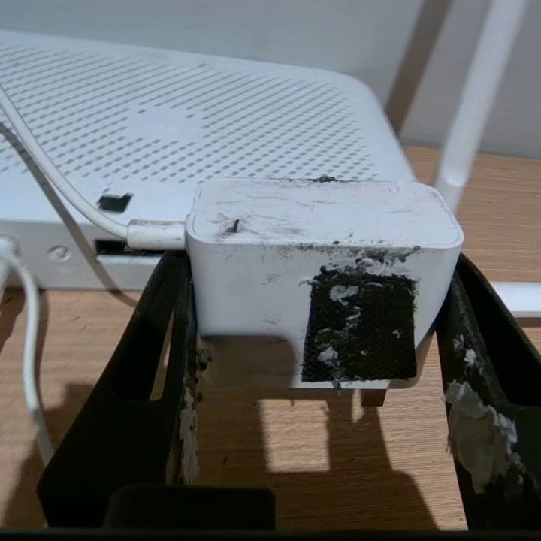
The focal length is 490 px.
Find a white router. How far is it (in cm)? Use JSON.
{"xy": [156, 121], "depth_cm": 18.4}
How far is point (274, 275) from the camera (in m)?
0.10
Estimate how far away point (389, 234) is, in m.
0.10
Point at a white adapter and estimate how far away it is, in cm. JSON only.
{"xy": [323, 254], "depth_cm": 9.9}
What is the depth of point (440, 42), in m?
0.27
